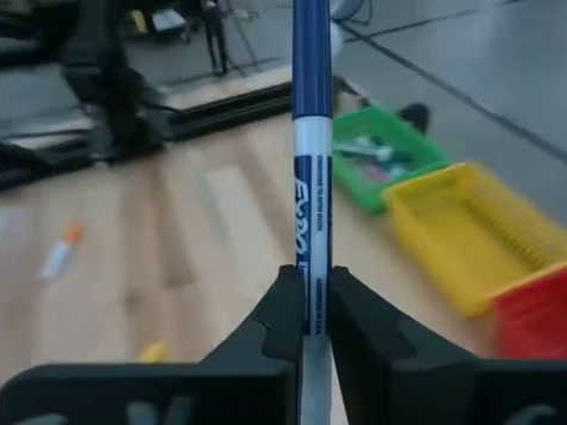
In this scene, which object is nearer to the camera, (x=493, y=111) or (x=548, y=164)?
(x=548, y=164)

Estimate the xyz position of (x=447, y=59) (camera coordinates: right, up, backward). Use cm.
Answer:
(114.1, 106.7, -268.3)

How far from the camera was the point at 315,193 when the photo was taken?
10.2 cm

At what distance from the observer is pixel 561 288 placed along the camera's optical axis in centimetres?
33.1

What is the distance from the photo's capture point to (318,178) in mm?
102

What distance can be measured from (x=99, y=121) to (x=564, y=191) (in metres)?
1.843

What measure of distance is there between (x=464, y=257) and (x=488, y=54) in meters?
2.842

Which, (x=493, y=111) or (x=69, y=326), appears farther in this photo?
(x=493, y=111)

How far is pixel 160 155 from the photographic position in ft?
1.976

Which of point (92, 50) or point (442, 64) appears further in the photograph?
point (442, 64)

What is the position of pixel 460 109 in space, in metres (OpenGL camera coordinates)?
(1.012, 0.593, -2.207)

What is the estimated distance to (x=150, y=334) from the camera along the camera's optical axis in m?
0.372

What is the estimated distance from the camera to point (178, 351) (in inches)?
14.06

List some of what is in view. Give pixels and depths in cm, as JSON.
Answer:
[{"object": "wooden table", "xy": [170, 236], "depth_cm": 47.0}, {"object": "green bin", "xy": [383, 154], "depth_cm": 50.1}, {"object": "yellow bin", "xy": [484, 236], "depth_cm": 42.0}, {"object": "blue marker", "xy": [311, 154], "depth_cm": 10.2}, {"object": "orange-capped marker", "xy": [58, 250], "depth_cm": 45.5}, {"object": "blue-and-white marker", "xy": [311, 177], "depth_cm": 10.2}]

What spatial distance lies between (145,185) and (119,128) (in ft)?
0.361

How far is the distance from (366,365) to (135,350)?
0.348 meters

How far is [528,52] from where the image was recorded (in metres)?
2.664

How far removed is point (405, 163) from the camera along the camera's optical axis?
0.489m
